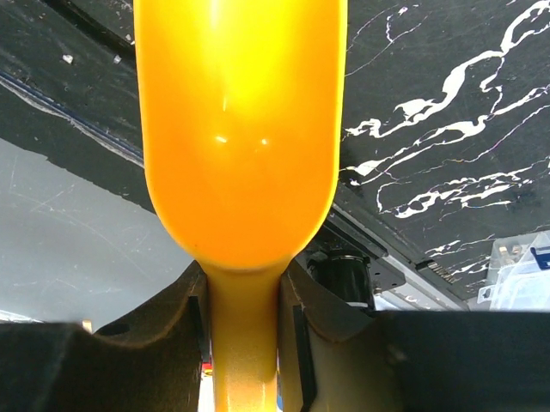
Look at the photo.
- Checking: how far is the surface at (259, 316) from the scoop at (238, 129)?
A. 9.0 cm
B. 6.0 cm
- B. 6.0 cm
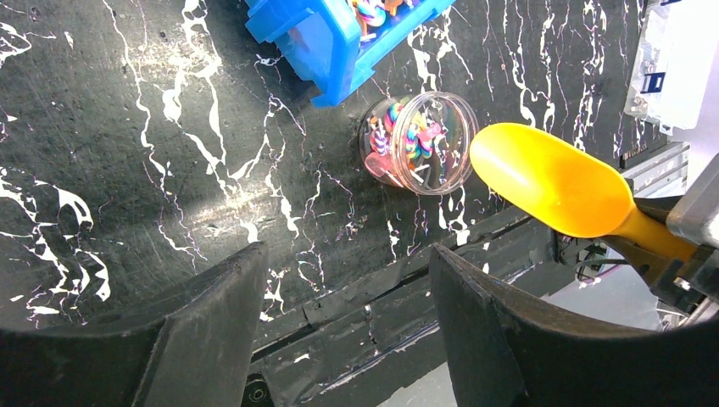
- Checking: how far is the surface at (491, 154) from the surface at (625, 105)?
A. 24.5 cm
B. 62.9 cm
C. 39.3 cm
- C. 39.3 cm
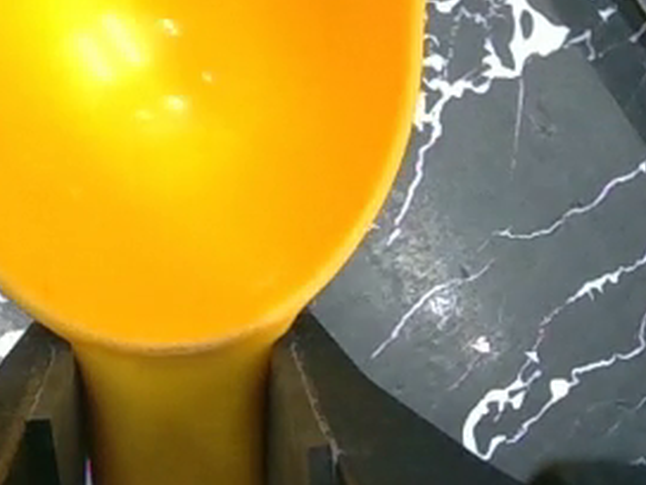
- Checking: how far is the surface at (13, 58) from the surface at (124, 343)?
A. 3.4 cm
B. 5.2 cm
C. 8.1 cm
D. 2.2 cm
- A. 3.4 cm
